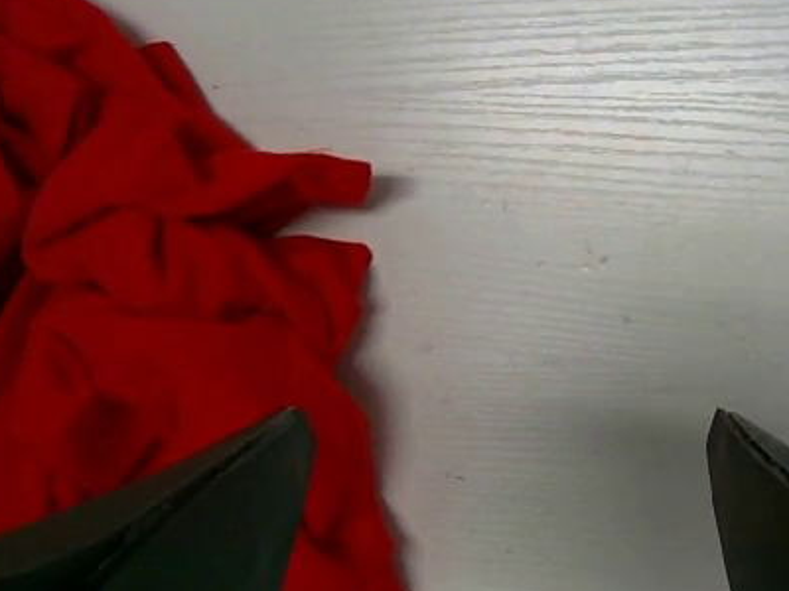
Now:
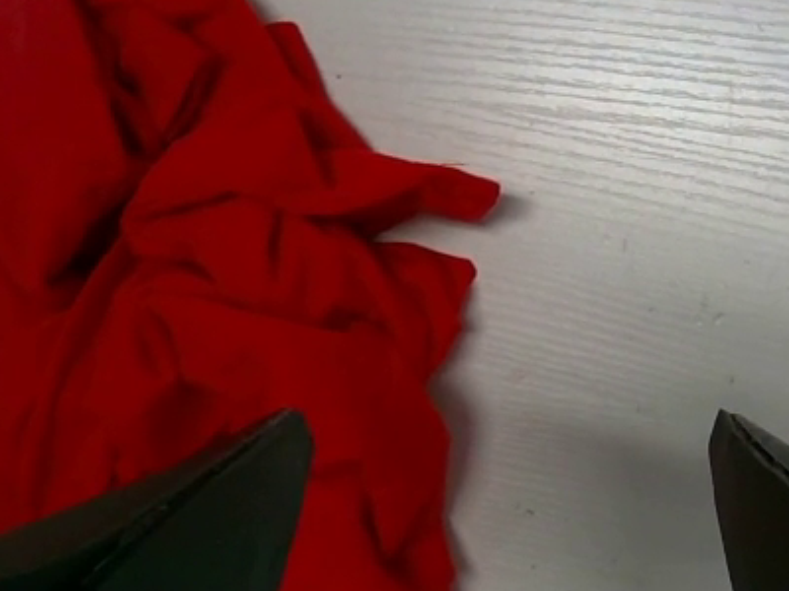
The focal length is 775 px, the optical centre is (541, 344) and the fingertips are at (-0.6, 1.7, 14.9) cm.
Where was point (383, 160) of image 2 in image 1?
[253, 155]
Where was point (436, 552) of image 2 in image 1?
[372, 528]
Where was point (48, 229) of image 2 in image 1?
out of view
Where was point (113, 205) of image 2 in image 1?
[15, 239]
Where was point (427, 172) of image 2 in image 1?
[295, 161]
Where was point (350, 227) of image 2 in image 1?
[238, 226]
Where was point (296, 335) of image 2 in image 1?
[192, 334]
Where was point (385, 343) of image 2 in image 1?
[284, 332]
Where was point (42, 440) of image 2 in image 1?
out of view
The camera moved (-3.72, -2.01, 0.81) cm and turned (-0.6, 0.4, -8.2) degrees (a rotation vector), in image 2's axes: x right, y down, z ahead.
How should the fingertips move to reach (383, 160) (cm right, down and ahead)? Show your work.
Match in image 1: (253, 155)
Lens distortion: small
With the camera's turn undone = (253, 155) rotated by (0.6, -0.4, 8.2) degrees = (277, 106)
Parallax in x = 277 - 383 = -106 px
Pixels from centre = 277 - 541 = -264 px
Depth = (focal length × move right - pixels from centre × move ahead) / parallax = (775 × (-3.72) - (-264) × 0.81) / (-106) = (-2883 - (-213.84)) / (-106) = -2669.16 / (-106) = 25.2 cm
Right of the camera = (x - centre x) × depth / focal length = (383 - 541) × 25.2 / 775 = -5.1 cm
Down from the camera = (y - centre y) × depth / focal length = (160 - 344) × 25.2 / 775 = -6.0 cm
Offset = (right, down, depth) - fingertips = (-5.1, -6.0, 25.2) - (-0.6, 1.7, 14.9) = (-4.5, -7.7, 10.3) cm
Would the fingertips close on that exact spot? no
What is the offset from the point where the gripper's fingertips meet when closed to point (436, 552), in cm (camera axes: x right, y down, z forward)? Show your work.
Match in image 1: (372, 528)
Lens distortion: small
With the camera's turn undone = (372, 528) rotated by (0.6, -0.4, 8.2) degrees = (343, 493)
Parallax in x = 343 - 436 = -93 px
Pixels from centre = 343 - 541 = -198 px
Depth = (focal length × move right - pixels from centre × move ahead) / parallax = (775 × (-3.72) - (-198) × 0.81) / (-93) = (-2883 - (-160.38)) / (-93) = -2722.62 / (-93) = 29.3 cm
Right of the camera = (x - centre x) × depth / focal length = (436 - 541) × 29.3 / 775 = -4.0 cm
Down from the camera = (y - centre y) × depth / focal length = (552 - 344) × 29.3 / 775 = 7.9 cm
Offset = (right, down, depth) - fingertips = (-4.0, 7.9, 29.3) - (-0.6, 1.7, 14.9) = (-3.4, 6.2, 14.4) cm
Would the fingertips close on that exact spot? no
